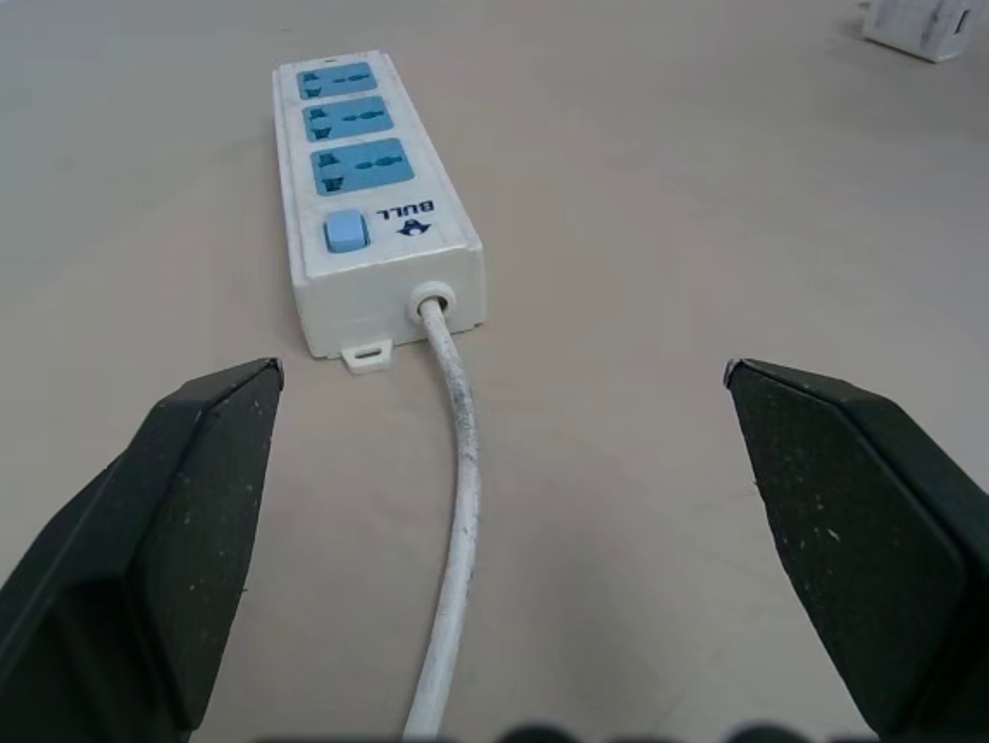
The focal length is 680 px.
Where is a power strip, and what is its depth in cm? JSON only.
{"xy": [381, 235], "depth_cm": 19.6}
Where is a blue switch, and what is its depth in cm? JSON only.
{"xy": [347, 235], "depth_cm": 19.1}
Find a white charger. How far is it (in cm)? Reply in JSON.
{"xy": [929, 7], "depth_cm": 32.4}
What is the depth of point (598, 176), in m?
0.281
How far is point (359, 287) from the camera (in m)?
0.190
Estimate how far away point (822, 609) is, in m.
0.078
